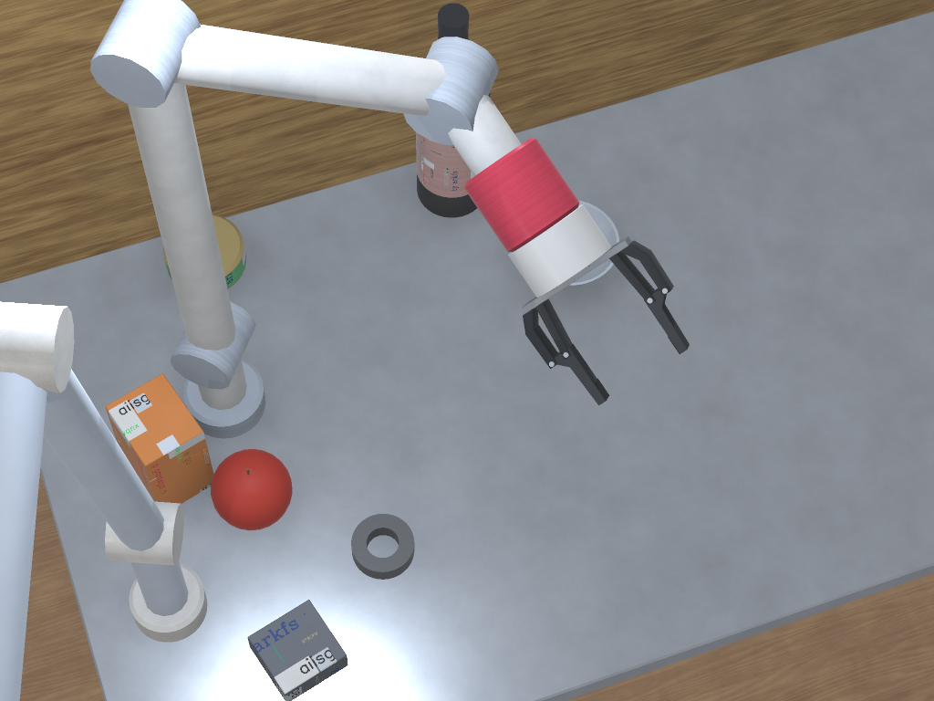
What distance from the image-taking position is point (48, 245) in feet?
7.922

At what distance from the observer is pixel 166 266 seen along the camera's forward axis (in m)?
2.051

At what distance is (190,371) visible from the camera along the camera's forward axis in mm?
1872

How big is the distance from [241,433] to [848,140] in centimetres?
75.2

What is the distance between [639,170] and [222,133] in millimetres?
530

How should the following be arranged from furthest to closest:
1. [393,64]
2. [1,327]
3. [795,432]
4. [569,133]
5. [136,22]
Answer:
1. [569,133]
2. [795,432]
3. [393,64]
4. [136,22]
5. [1,327]

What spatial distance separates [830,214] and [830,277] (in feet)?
0.262

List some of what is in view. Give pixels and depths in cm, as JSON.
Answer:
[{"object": "box", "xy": [297, 651], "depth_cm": 183.8}]

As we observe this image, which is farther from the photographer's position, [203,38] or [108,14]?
[108,14]

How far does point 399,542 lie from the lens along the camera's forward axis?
1.904 metres

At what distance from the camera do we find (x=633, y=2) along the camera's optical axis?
94.72 inches

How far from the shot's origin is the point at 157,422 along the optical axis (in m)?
1.853

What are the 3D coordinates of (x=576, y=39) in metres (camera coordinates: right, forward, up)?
(0.138, 2.432, 0.389)

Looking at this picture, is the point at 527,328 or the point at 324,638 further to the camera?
the point at 324,638

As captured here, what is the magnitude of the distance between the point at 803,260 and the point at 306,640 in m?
0.679

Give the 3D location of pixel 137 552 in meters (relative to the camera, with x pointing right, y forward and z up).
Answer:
(-0.289, 1.701, -0.177)

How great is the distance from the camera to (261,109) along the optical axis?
7.637 feet

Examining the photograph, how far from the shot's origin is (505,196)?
5.250 ft
